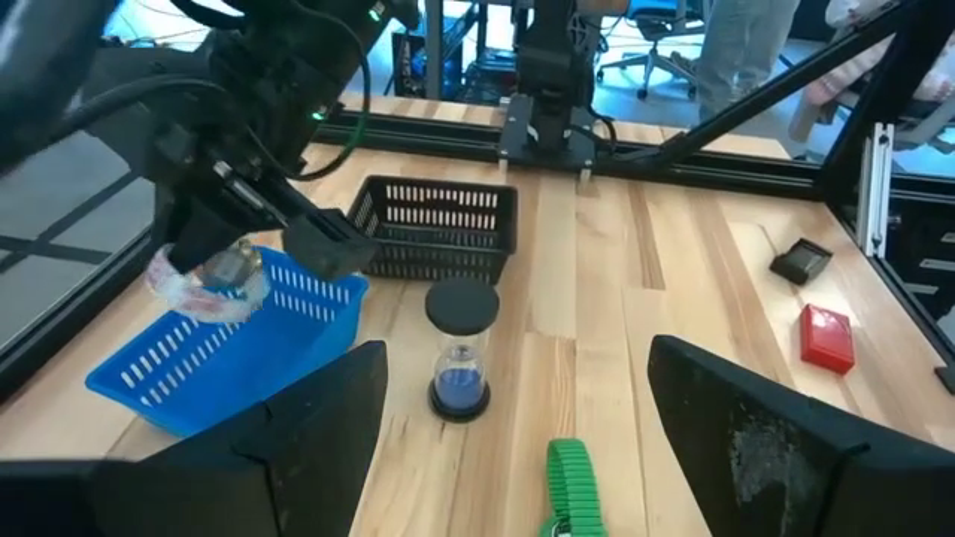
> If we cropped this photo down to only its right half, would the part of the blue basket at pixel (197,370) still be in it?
no
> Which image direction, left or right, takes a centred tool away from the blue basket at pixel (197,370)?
right
